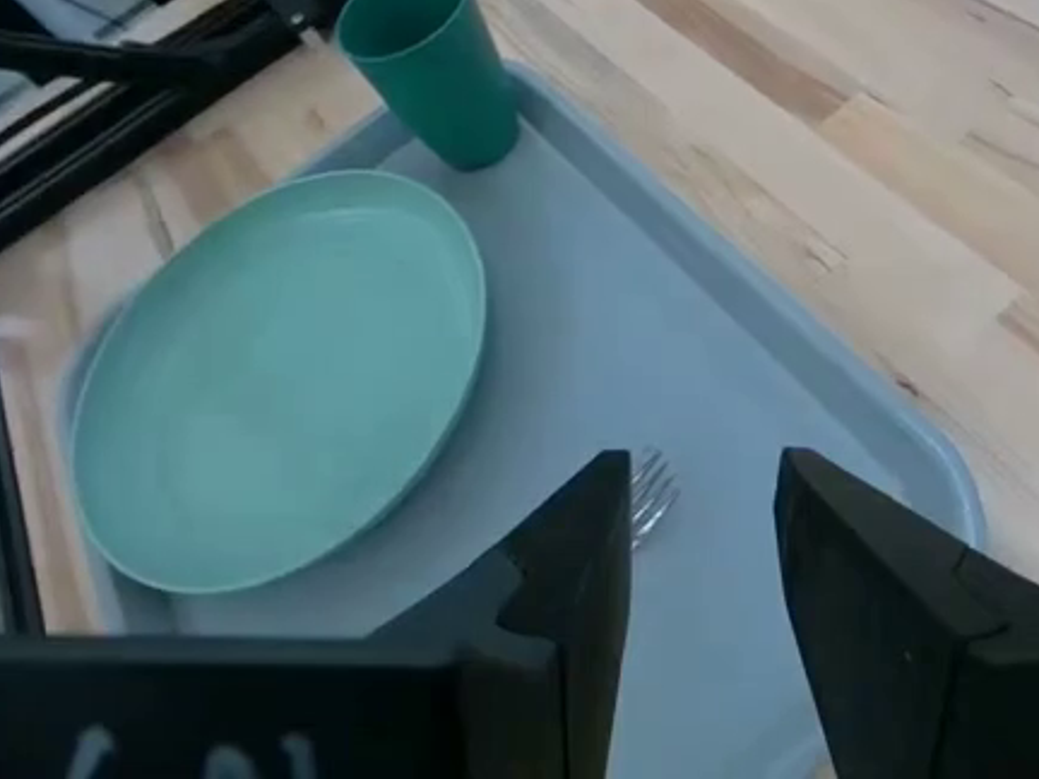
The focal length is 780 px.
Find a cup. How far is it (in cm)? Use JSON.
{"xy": [431, 66], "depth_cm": 41.3}
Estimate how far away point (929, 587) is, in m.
0.07
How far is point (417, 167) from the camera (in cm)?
50.9
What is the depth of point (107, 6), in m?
0.90
